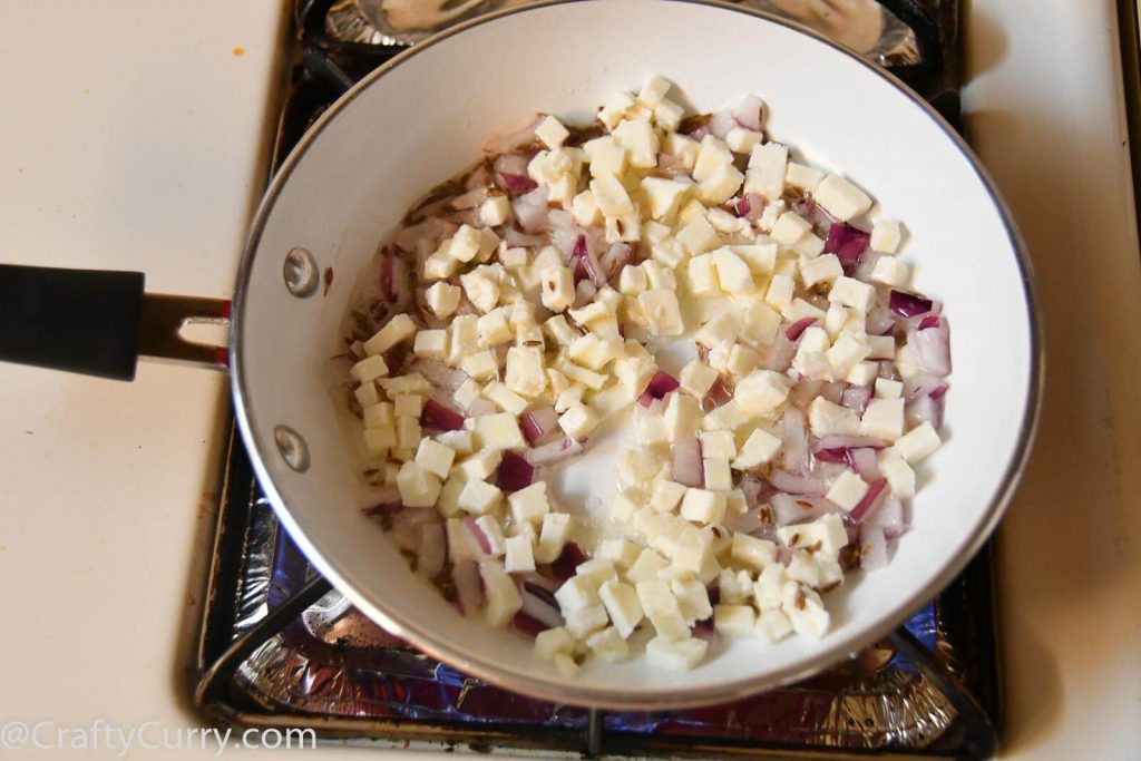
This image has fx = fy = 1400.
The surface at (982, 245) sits 44.4 centimeters from the camera.
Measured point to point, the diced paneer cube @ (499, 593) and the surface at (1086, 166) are 24.8 centimeters apart.
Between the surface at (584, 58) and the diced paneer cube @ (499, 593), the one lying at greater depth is the surface at (584, 58).
